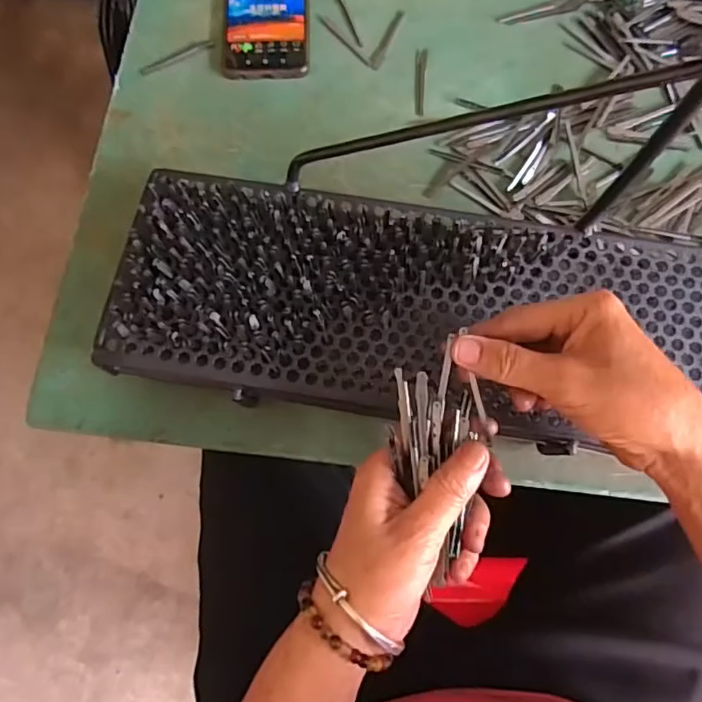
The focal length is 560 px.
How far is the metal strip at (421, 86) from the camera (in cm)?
48.8
